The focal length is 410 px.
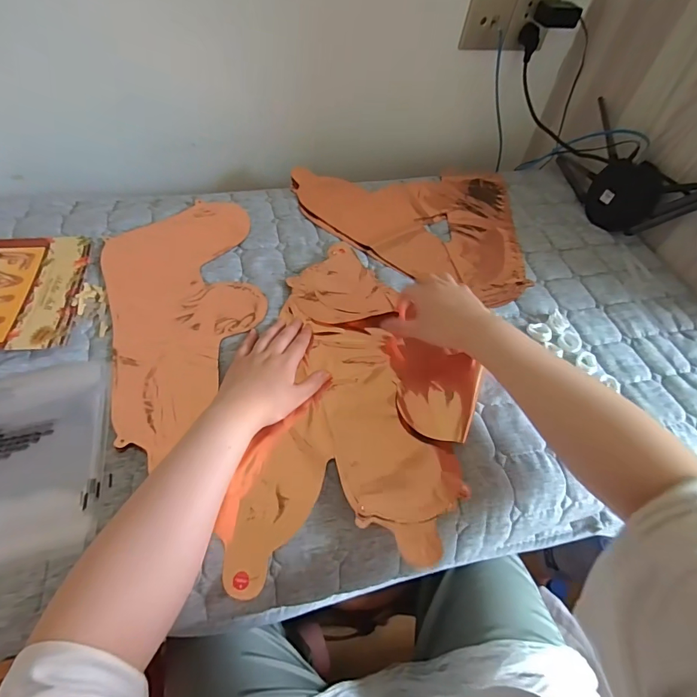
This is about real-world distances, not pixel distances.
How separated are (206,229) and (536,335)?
1.696ft

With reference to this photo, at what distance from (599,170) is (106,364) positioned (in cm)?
85.1

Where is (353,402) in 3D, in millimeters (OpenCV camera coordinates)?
(5, 64, 496)

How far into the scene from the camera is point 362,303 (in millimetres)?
579

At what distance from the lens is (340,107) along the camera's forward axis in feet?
2.579

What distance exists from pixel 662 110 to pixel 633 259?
0.235 meters

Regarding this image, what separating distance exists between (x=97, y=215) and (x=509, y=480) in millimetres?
715

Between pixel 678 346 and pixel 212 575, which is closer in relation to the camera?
pixel 212 575

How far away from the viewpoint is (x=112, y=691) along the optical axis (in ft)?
0.959

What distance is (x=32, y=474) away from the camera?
0.411 meters

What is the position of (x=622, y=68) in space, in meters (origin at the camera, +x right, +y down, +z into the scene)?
(0.467, -0.478, 0.693)

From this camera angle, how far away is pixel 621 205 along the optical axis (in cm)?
69.3

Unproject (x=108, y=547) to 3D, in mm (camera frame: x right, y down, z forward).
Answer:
(-196, 162, 337)

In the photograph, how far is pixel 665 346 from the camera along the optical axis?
579 mm

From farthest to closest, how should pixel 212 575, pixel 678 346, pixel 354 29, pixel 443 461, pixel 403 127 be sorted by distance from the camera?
pixel 403 127
pixel 354 29
pixel 678 346
pixel 443 461
pixel 212 575

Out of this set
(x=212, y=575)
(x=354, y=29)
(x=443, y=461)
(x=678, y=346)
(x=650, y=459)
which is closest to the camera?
(x=650, y=459)

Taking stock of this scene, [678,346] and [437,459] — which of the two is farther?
[678,346]

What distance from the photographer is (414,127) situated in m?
0.797

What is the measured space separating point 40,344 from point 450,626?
651mm

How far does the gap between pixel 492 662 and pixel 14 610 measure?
51.3 centimetres

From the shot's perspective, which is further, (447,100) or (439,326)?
(447,100)

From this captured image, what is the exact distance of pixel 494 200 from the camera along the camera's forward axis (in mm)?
745

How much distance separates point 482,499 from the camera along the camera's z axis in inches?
17.63
